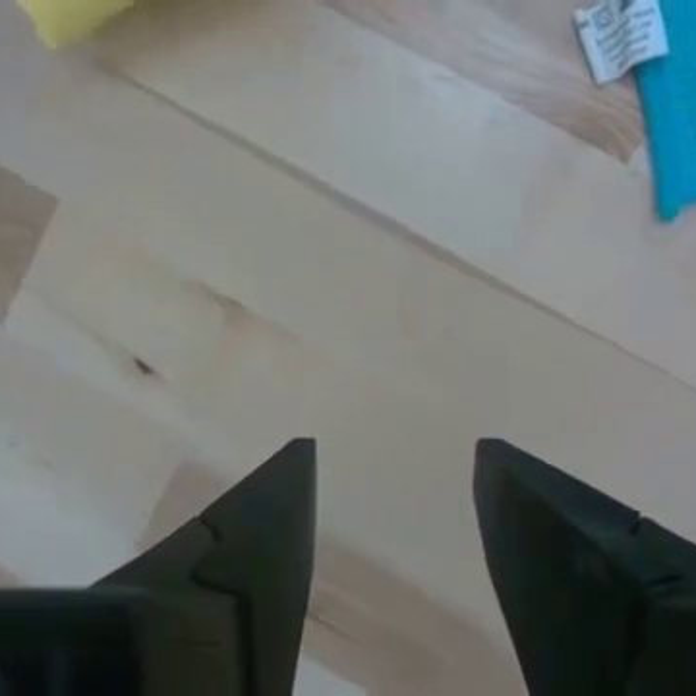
In a top-bottom mirrored copy of this photo, which side shows the white label at x=637, y=39, left or right?
Right.

If the gripper moved sideways into the white label at x=637, y=39, which side of the gripper, right or left, would lead into the contact, as the camera sees it?
Right.

